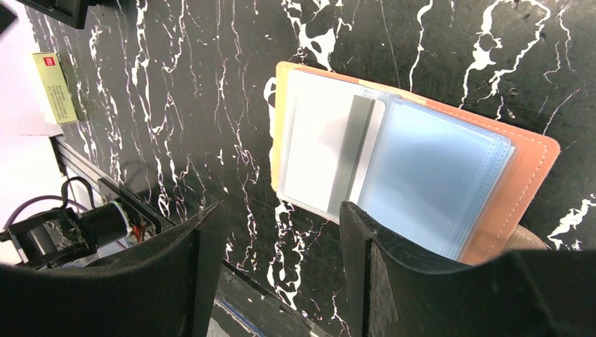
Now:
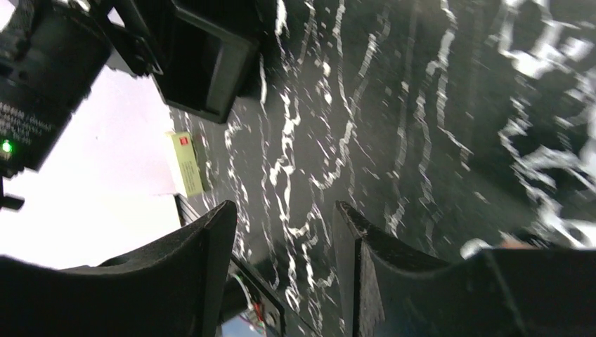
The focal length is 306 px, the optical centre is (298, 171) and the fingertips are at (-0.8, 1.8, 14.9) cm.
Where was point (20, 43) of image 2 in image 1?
out of view
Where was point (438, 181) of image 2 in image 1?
[243, 31]
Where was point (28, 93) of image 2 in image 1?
out of view
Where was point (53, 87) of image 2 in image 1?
out of view
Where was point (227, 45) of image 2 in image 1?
out of view
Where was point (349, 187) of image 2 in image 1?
[189, 63]
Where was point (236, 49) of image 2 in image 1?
out of view
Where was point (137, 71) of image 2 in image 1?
out of view
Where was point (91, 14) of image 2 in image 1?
out of view
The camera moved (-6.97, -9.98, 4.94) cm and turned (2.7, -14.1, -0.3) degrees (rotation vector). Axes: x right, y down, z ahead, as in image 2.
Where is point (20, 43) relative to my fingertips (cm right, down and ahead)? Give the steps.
Match in image 1: out of view, so can't triangulate
Estimated depth ≈ 19.0 cm
Right of the camera ≈ -17.5 cm
Down from the camera ≈ -8.1 cm
From the fingertips = (right, down, depth) - fingertips = (-17.5, -8.1, 19.0) - (-0.8, 1.8, 14.9) = (-16.7, -9.9, 4.1) cm
Between the fingers? no
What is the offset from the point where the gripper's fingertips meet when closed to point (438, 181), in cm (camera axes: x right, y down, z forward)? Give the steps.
Match in image 1: (243, 31)
Lens distortion: small
Without the rotation = (243, 31) rotated by (-2.7, 14.1, 0.3) degrees = (320, 50)
Disparity in y = 50 - 181 = -131 px
Pixels from centre = 50 - 171 = -121 px
Depth = (focal length · move down - pixels from centre · move ahead) / disparity = (306 · (-9.98) - (-121) · 4.94) / (-131) = (-3053.88 - (-597.74)) / (-131) = -2456.14 / (-131) = 18.7 cm
Right of the camera = (x - centre x) · depth / focal length = (438 - 298) · 18.7 / 306 = 8.6 cm
Down from the camera = (y - centre y) · depth / focal length = (181 - 171) · 18.7 / 306 = 0.6 cm
From the fingertips = (right, down, depth) - fingertips = (8.6, 0.6, 18.7) - (-0.8, 1.8, 14.9) = (9.4, -1.2, 3.8) cm
Between the fingers? no
